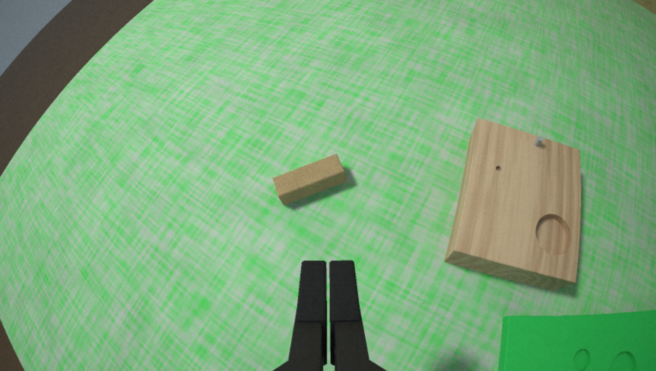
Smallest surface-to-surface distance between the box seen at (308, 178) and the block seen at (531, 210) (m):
0.098 m
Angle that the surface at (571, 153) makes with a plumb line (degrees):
90 degrees
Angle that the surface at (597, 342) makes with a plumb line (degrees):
90 degrees
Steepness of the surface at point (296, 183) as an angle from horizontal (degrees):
1 degree
